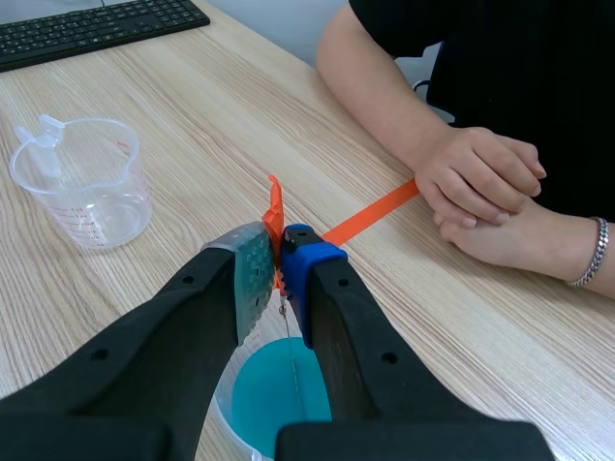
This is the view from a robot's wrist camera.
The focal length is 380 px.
which one closer to camera, the surface at column 579, row 268 or the surface at column 222, row 170?
=> The surface at column 579, row 268.
Estimate the real-world distance between the surface at column 531, row 397 and the surface at column 222, row 170. Answer in cm. A rough figure will do.
=> Approximately 35 centimeters.
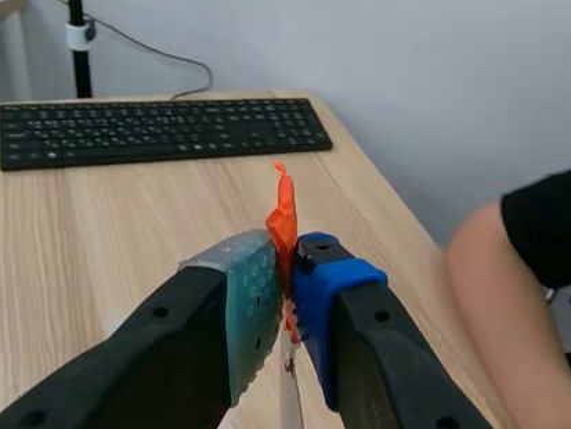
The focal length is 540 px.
which one closer to camera, the surface at column 158, row 116 or the surface at column 441, row 172?
=> The surface at column 158, row 116.
Estimate the real-world distance between the surface at column 454, row 86 and the surface at column 494, row 173. Answer in cm. A rough figure will do.
=> Approximately 16 centimeters.
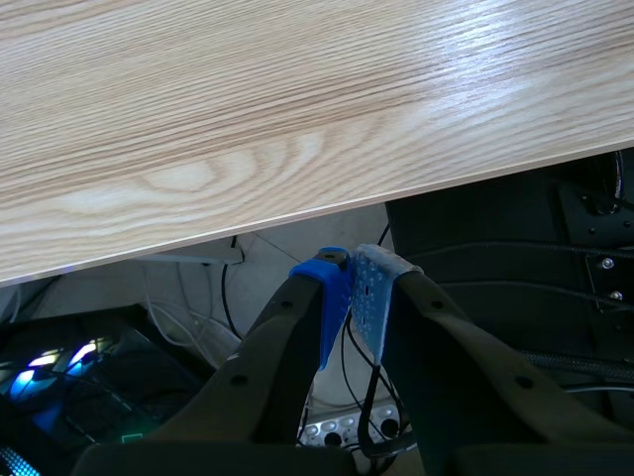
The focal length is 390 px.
which one closer to camera, the surface at column 77, row 371 or the surface at column 29, row 262?
=> The surface at column 29, row 262.
Estimate the real-world distance between the surface at column 29, row 262 and the surface at column 170, row 162. Answer in cm. A rough figure will do.
=> Approximately 9 centimeters.
